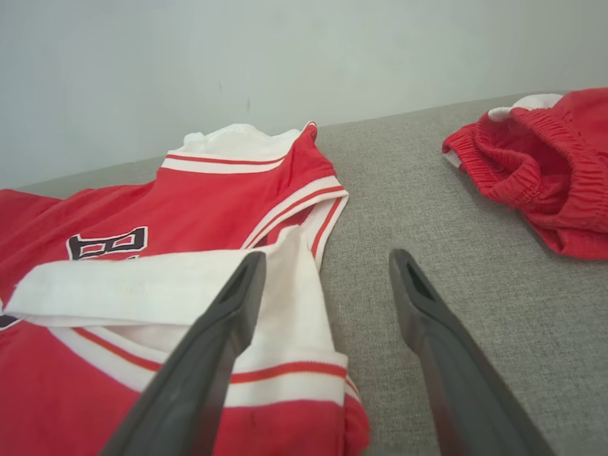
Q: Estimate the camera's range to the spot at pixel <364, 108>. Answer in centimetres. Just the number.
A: 48.7
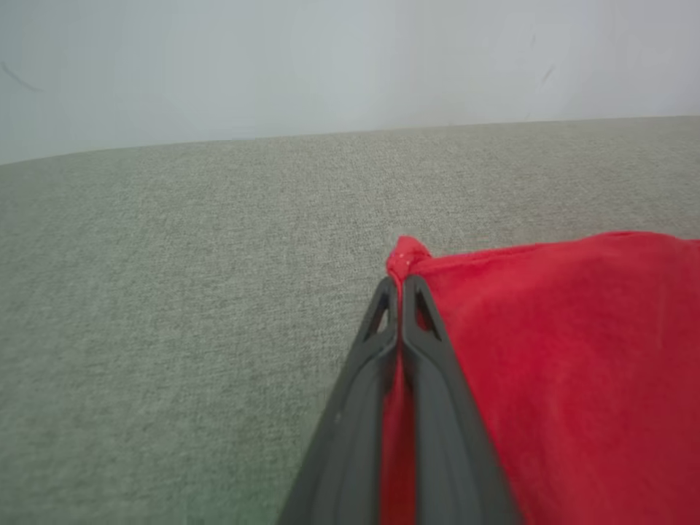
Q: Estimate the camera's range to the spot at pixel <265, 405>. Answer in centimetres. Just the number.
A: 10.6
